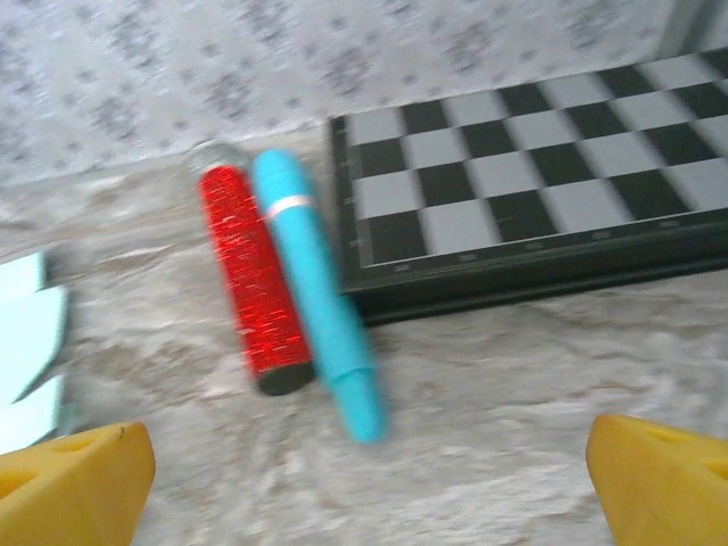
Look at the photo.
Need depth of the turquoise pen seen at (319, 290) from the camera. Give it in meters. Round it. About 0.28 m from the camera.
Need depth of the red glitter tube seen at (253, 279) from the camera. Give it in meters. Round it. About 0.29 m from the camera.
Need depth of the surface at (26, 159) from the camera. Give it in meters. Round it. About 0.46 m from the camera.
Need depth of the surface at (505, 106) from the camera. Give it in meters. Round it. About 0.35 m from the camera.
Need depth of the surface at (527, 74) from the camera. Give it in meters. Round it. About 0.43 m from the camera.
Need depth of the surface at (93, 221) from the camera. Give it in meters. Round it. About 0.40 m from the camera.
